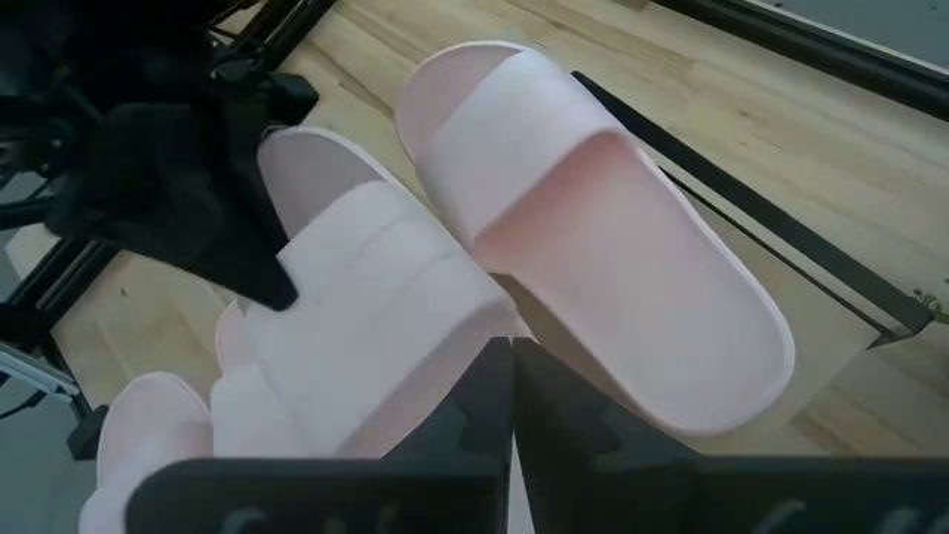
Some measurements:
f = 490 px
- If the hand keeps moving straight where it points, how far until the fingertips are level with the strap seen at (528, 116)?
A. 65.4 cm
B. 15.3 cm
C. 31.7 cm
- B.
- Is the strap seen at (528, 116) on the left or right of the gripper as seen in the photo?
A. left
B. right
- B.
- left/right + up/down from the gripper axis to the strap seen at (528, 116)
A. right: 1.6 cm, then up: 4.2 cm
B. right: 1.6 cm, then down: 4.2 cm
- A.
